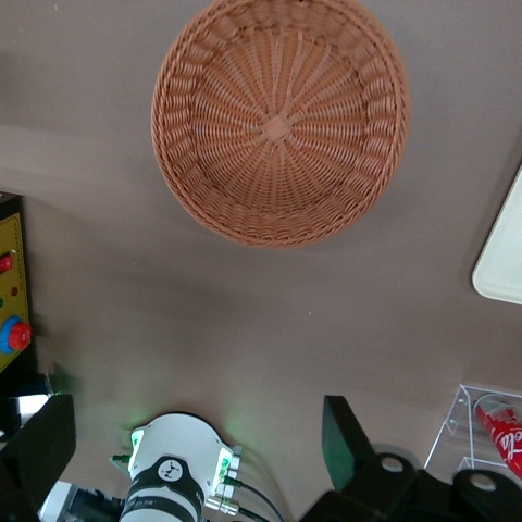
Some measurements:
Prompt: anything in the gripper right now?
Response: No, the gripper is open and isn't holding anything.

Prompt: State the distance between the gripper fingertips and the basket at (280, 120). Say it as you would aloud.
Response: Forty-four centimetres

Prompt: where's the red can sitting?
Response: in the clear plastic container

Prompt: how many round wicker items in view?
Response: There is one round wicker item.

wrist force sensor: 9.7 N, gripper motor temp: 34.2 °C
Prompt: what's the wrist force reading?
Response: The wrist force sensor reads 9.7 N.

